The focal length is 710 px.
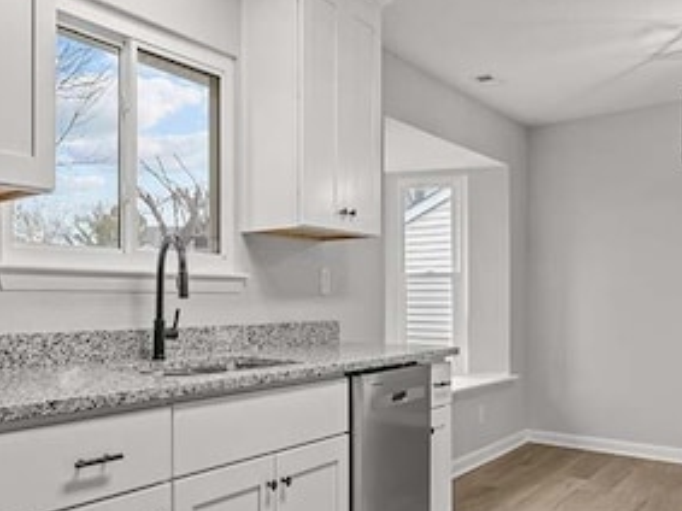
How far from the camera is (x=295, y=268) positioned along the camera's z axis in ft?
10.8

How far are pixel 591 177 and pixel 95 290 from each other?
15.3 ft

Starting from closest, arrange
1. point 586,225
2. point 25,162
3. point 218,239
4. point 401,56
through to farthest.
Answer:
point 25,162 → point 218,239 → point 401,56 → point 586,225

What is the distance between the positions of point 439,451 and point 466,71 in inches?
98.5

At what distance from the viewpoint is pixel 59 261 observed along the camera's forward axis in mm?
2144

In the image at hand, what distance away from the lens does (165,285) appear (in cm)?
253

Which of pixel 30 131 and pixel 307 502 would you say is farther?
pixel 307 502

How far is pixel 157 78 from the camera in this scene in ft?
8.80

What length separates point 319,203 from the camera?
2965 millimetres

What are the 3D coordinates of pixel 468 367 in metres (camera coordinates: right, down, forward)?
(0.91, 0.88, 5.74)

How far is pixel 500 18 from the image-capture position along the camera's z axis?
3.88 m

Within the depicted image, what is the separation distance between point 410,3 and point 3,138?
2.44 m

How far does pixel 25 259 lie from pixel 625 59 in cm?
384

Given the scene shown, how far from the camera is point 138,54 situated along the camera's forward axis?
259 cm

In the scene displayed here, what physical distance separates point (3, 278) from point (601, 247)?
196 inches

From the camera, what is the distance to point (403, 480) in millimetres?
2739

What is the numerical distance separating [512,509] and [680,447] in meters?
2.07

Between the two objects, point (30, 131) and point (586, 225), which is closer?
point (30, 131)

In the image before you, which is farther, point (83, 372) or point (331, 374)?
point (331, 374)

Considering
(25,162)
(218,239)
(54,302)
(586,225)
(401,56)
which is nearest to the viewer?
(25,162)

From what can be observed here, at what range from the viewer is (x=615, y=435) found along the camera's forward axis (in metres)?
5.86

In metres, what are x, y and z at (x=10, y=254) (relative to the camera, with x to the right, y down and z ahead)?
(-1.00, -0.01, 1.98)

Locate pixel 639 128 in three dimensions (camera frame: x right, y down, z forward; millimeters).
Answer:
(2052, -883, 5884)
